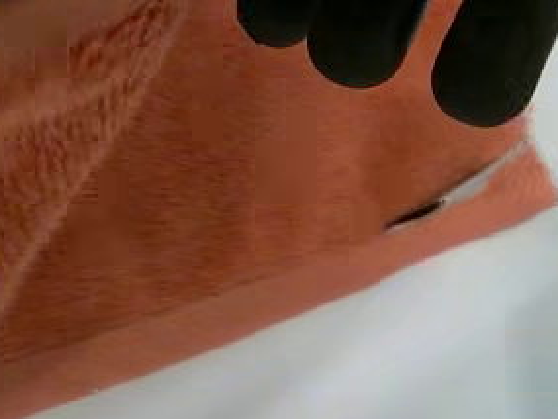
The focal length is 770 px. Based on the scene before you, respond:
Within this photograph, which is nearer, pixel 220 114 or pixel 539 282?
pixel 220 114

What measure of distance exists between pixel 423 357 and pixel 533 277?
64 mm

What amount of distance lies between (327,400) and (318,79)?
0.350 ft

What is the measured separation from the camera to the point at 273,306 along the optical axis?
0.247 meters

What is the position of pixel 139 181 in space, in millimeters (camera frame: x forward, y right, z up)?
(233, -42, 9)

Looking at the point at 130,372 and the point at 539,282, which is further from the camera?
the point at 539,282

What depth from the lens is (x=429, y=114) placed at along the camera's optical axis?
29.5cm

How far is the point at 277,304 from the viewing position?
24.7cm

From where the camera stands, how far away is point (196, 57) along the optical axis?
0.810ft

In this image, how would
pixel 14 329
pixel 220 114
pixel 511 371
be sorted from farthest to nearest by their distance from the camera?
pixel 511 371 > pixel 220 114 > pixel 14 329

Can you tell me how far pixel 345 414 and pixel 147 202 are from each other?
0.092 meters

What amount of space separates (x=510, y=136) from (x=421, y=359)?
0.101 m

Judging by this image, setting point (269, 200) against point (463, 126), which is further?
point (463, 126)

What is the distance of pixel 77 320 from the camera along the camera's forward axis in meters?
0.215

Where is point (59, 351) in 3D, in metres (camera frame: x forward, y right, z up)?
(0.212, -0.059, -0.038)

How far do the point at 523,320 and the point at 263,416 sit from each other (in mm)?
116

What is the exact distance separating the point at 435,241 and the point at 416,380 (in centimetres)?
4.9

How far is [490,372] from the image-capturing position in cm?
28.8

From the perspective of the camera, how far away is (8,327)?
0.676ft

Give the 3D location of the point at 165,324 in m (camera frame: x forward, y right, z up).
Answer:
(0.228, -0.033, -0.032)

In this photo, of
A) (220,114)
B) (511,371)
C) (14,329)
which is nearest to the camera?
(14,329)

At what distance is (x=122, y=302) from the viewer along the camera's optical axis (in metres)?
0.222

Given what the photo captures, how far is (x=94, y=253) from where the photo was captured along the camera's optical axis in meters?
0.223
